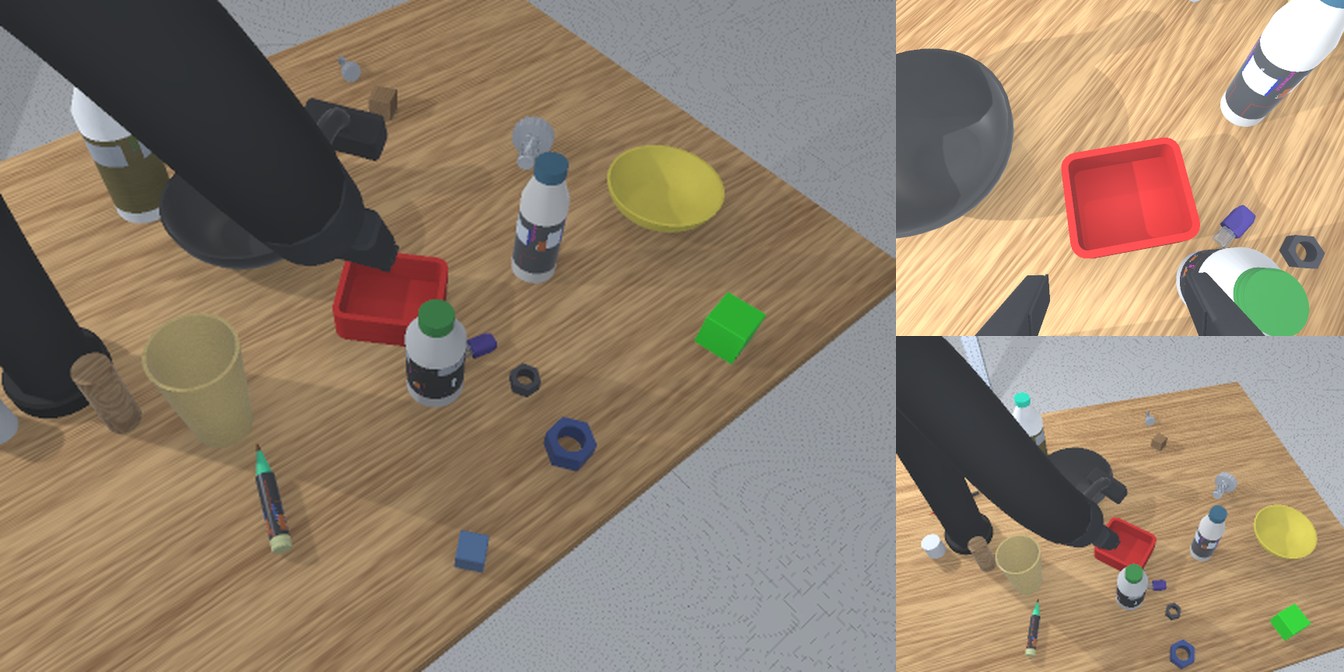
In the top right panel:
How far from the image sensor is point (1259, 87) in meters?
0.221

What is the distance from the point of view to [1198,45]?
1.008 ft

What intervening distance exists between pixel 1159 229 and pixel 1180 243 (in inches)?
0.87

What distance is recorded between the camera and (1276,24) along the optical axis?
18.5 cm

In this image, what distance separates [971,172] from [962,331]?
136mm

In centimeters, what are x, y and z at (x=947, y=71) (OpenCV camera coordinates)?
(-16.2, -9.0, 25.5)

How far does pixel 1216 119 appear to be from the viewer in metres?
0.278

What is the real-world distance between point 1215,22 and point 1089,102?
175 millimetres

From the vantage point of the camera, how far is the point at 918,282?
0.230 meters

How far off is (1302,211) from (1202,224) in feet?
0.300

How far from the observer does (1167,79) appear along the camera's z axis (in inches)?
11.56

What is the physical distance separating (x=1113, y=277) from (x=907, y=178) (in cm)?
21.3

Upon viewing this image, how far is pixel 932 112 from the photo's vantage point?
0.272 m

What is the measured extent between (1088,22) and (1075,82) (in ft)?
0.268

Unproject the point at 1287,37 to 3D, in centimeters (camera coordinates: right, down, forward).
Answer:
(10.9, -8.4, 18.0)

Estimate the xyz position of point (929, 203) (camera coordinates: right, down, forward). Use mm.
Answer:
(-173, 32, 244)

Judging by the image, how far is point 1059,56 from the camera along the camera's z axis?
0.304 m

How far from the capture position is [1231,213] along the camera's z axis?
0.238m
